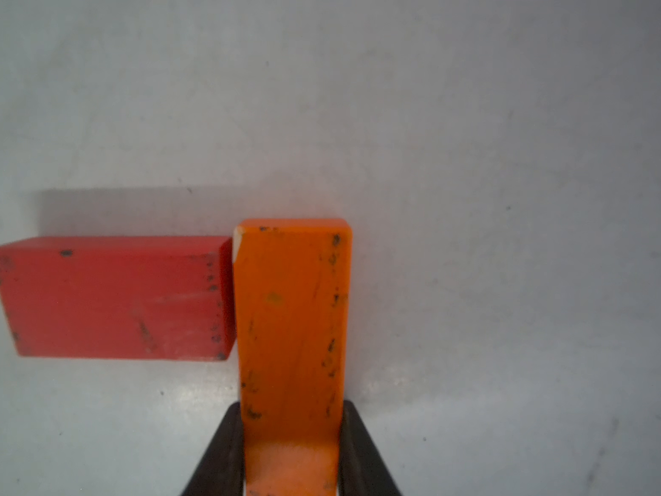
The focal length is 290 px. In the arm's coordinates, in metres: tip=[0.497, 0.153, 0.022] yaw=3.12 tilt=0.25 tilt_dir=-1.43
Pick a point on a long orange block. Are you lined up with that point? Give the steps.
Long orange block: at (292, 309)
Spot straight below the gripper: (294, 418)
Error right in the image ≈ -0.001 m
Error up in the image ≈ 0.042 m
Image right, in the arm's axes = (cos(yaw), sin(yaw)) = (cos(3.12), sin(3.12)) = (-1.000, 0.022)
Image up, in the arm's axes = (-sin(yaw), cos(yaw)) = (-0.022, -1.000)
Move = error right × image right + error up × image up = -0.001 × (-1.000, 0.022) + 0.042 × (-0.022, -1.000) = (0.000, -0.042) m
Goal = tip + move = (0.497, 0.153) + (0.000, -0.042) = (0.497, 0.111) m
Length of the move = √(0.000² + (-0.042)²) = 0.042 m
Lined up (within 0.02 m)? 0.042 ≥ 0.02, so no
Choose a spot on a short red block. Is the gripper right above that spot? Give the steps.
Short red block: at (111, 296)
Spot straight below the gripper: (294, 418)
Error right in the image ≈ -0.046 m
Error up in the image ≈ 0.044 m
Image right, in the arm's axes = (cos(yaw), sin(yaw)) = (cos(3.12), sin(3.12)) = (-1.000, 0.022)
Image up, in the arm's axes = (-sin(yaw), cos(yaw)) = (-0.022, -1.000)
Move = error right × image right + error up × image up = -0.046 × (-1.000, 0.022) + 0.044 × (-0.022, -1.000) = (0.045, -0.045) m
Goal = tip + move = (0.497, 0.153) + (0.045, -0.045) = (0.542, 0.108) m
Length of the move = √(0.045² + (-0.045)²) = 0.064 m
Lined up (within 0.02 m)? 0.064 ≥ 0.02, so no
